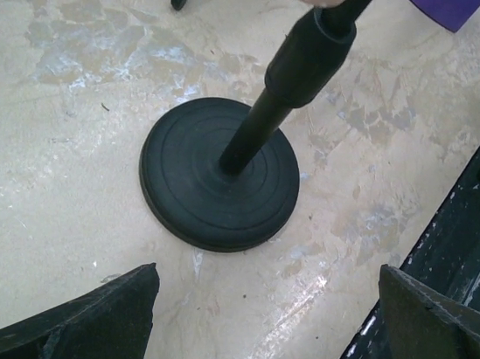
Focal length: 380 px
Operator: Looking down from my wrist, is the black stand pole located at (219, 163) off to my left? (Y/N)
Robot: Y
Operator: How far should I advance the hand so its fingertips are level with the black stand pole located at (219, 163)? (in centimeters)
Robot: 10.6 cm
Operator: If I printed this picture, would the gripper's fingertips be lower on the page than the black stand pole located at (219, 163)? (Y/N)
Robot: Y
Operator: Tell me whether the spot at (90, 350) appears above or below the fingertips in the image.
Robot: below
